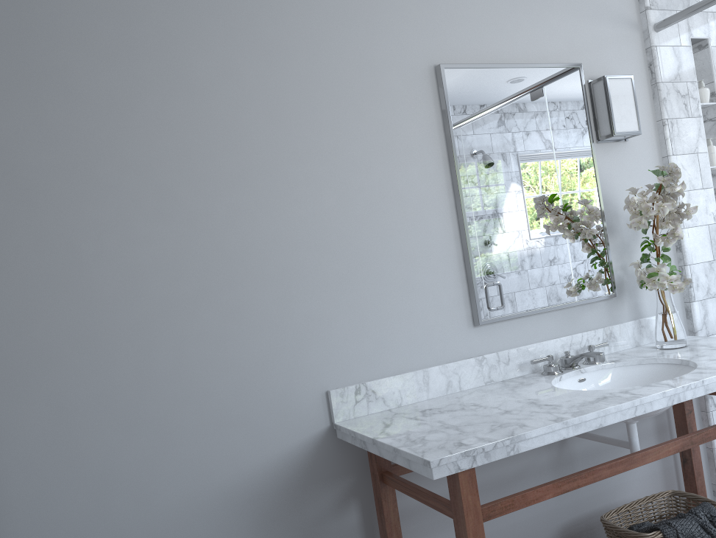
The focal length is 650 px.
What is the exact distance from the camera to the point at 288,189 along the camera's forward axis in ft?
7.11

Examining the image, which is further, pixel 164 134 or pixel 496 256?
pixel 496 256

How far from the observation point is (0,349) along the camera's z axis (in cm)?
179

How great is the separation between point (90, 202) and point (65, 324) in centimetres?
36

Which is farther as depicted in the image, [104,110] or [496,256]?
[496,256]

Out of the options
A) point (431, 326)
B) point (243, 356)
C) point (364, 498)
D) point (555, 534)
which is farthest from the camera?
point (555, 534)

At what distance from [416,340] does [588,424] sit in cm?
69

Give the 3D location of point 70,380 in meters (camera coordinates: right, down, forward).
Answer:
(-0.82, 0.32, 1.86)

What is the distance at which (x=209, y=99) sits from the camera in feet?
6.83

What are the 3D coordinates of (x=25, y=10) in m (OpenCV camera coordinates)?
(-0.96, -0.74, 1.88)

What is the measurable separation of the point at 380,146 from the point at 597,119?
1.03m

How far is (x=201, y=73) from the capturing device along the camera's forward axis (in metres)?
2.08

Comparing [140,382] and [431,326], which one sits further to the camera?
[431,326]

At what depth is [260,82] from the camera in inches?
84.8

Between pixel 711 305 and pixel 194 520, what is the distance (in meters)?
4.62

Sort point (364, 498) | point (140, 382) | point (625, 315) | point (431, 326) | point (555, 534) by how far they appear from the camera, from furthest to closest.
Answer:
1. point (625, 315)
2. point (555, 534)
3. point (431, 326)
4. point (364, 498)
5. point (140, 382)

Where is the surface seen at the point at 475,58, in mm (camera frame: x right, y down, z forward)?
(454, -810, 2518)

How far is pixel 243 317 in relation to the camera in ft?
6.82

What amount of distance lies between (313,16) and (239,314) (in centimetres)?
105

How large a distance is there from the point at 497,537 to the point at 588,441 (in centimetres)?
55

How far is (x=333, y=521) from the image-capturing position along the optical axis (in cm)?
216

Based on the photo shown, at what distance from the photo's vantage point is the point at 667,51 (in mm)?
6288

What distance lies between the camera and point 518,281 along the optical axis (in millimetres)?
2497
